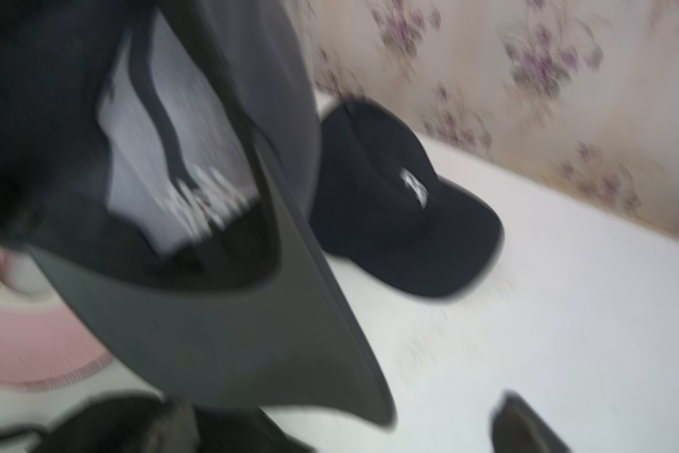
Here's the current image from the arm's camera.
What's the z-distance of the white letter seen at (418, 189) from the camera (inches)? 17.5 inches.
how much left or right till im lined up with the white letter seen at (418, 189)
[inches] Right 3.1 inches.
